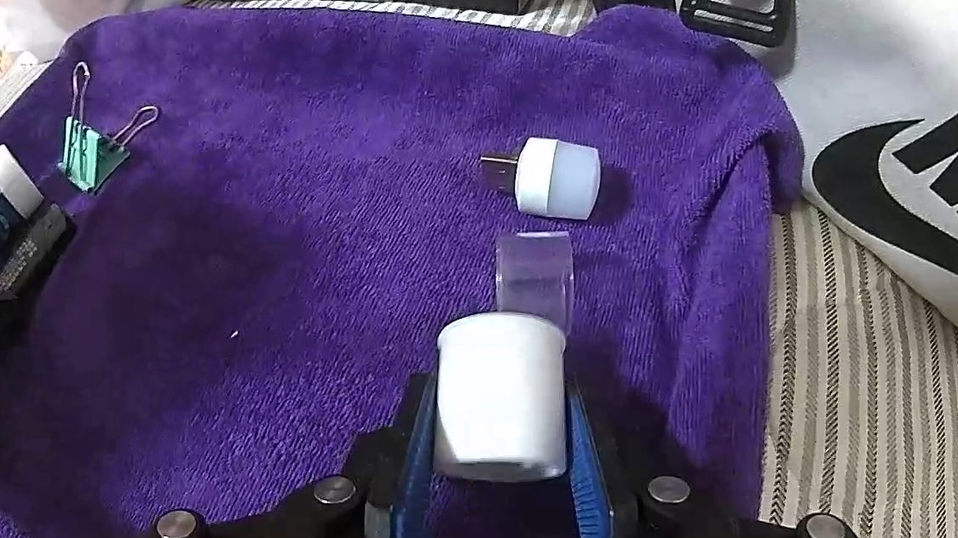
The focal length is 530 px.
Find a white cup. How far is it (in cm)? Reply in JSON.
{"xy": [501, 375], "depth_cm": 10.4}
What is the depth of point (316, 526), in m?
0.067
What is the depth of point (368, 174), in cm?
17.2
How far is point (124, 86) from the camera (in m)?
0.206
